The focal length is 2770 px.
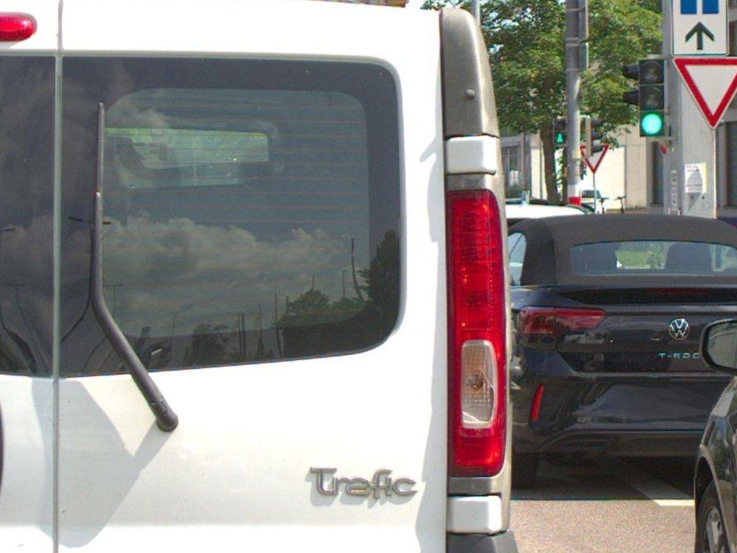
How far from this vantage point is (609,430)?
14621mm

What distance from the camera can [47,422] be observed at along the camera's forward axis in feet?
17.0

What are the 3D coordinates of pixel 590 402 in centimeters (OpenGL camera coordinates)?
(117, -66, -1475)

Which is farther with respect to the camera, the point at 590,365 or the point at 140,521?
the point at 590,365

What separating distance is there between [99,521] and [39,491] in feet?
0.43

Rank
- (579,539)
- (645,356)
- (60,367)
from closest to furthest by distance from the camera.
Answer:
(60,367), (579,539), (645,356)

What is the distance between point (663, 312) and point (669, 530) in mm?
1441

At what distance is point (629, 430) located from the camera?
1444 centimetres

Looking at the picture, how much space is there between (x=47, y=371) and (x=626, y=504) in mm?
9888

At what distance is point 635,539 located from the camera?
43.5 feet

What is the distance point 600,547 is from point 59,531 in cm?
792

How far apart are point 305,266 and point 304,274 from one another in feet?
0.07

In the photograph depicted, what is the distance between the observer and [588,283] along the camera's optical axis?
15.0 m

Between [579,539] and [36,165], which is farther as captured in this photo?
[579,539]

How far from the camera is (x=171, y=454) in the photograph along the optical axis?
5230 mm

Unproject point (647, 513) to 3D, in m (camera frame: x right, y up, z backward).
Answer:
(1.44, -1.21, -14.39)

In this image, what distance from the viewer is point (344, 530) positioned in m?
5.29

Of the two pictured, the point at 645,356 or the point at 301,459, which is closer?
the point at 301,459

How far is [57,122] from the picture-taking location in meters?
5.23

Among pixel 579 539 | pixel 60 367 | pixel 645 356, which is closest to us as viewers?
pixel 60 367

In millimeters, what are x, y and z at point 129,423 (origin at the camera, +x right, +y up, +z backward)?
(-449, -275, -5187)

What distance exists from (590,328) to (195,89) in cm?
957

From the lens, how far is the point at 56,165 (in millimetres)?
5248
